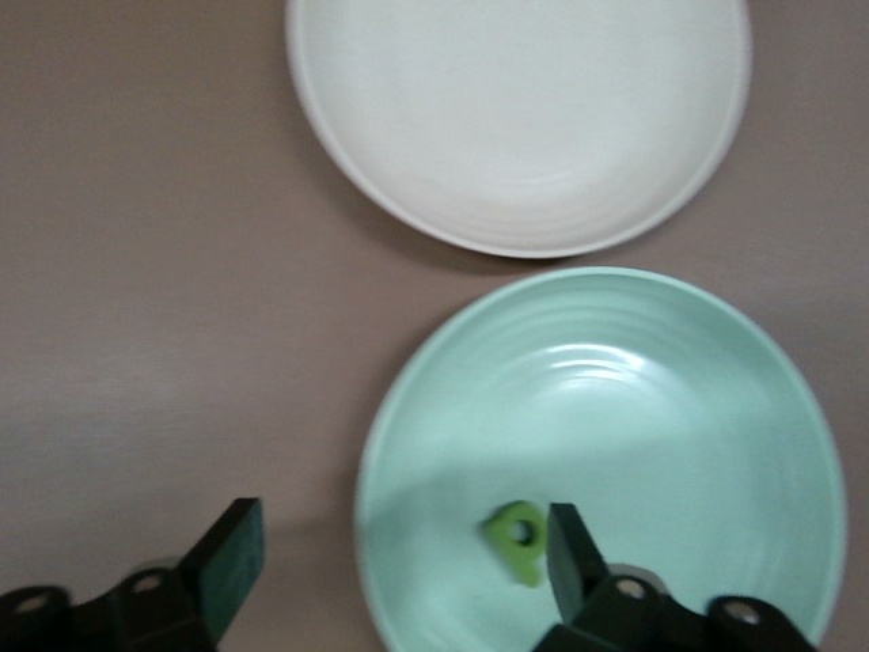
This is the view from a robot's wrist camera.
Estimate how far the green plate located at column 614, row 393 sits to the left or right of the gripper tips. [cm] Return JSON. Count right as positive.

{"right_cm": 9}

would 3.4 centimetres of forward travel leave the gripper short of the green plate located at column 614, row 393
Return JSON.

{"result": true}

